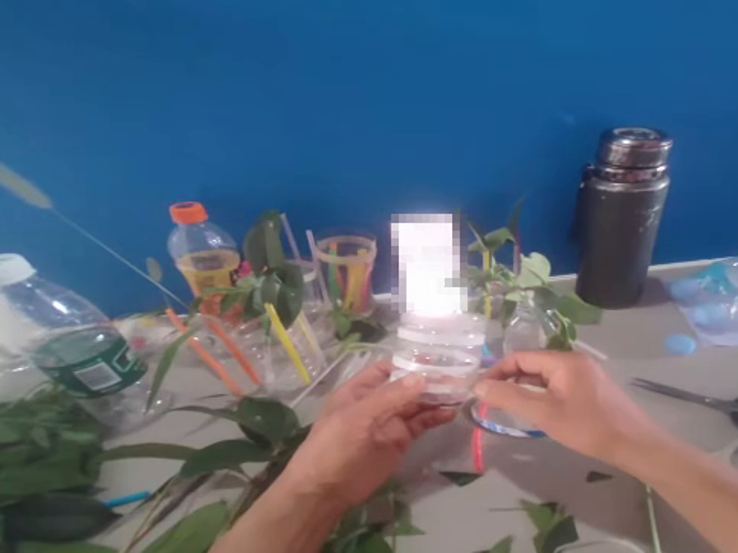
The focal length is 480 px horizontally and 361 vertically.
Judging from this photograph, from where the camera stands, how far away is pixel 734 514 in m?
0.23

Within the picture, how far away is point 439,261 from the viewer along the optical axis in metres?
0.56

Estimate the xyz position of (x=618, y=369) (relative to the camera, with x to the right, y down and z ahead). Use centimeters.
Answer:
(25.3, 12.5, 44.7)

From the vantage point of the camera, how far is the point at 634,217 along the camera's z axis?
46.3 centimetres

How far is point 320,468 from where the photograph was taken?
30.2 centimetres

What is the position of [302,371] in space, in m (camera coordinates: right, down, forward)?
(-0.061, 0.124, 0.492)

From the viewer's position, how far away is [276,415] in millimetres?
468

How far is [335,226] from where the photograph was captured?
1.789 feet

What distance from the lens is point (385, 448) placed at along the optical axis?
34.7 cm

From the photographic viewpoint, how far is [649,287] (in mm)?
577

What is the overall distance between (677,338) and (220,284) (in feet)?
1.67

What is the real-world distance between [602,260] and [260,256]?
36.9 cm

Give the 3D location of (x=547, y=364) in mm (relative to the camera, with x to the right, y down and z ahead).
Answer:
(121, 80, 309)

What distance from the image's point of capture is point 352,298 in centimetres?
57.5
